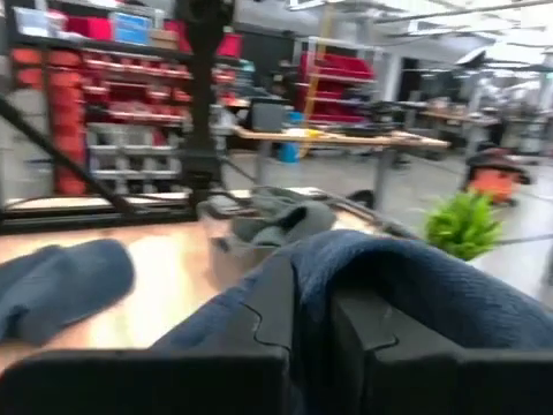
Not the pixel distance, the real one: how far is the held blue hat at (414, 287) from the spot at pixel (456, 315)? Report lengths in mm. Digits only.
12
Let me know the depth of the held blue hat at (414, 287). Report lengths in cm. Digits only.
9.7
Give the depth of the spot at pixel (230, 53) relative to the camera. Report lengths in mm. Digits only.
2180
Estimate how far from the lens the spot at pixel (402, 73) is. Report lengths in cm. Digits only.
535.6
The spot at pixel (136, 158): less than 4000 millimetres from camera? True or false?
True.
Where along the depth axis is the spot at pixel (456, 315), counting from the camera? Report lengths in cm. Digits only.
9.1
